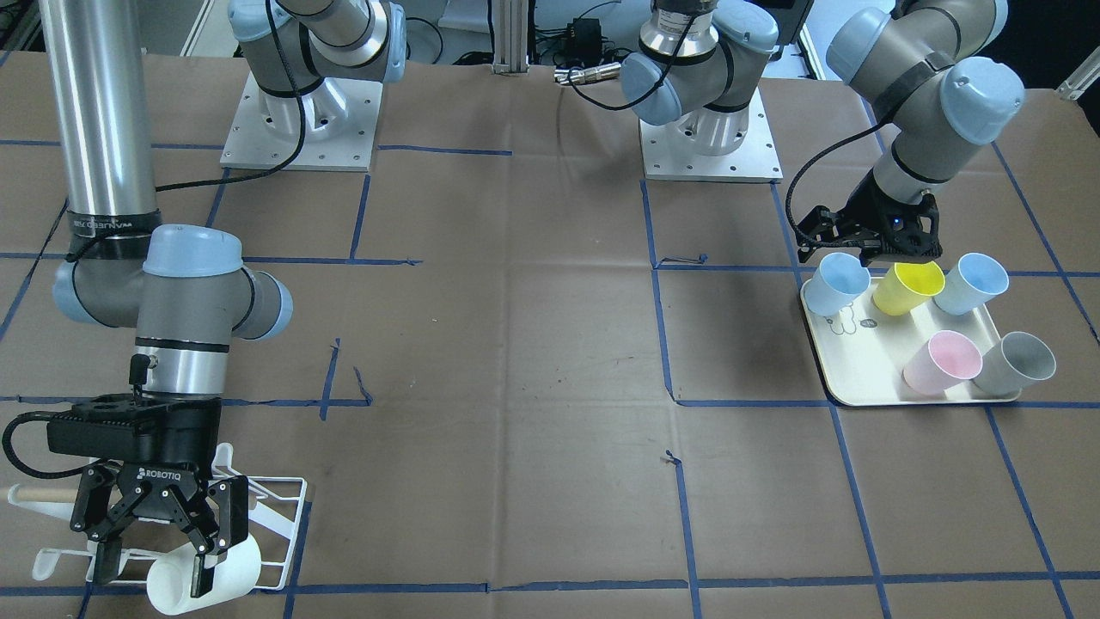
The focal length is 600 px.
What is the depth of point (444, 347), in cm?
89.6
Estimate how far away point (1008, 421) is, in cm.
87.5
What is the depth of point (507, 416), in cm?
84.1
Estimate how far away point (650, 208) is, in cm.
104.3
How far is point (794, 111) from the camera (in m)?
1.191
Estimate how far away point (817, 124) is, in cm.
116.3
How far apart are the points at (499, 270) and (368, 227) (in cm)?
23.5
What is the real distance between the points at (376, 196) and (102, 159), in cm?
47.1
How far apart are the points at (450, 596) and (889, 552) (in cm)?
56.4
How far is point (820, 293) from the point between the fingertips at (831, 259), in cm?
6.4
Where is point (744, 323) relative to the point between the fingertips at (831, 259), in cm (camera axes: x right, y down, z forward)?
-10.0, 9.4, 7.9
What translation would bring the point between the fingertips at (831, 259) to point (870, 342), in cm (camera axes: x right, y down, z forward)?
9.2, 12.3, 6.9
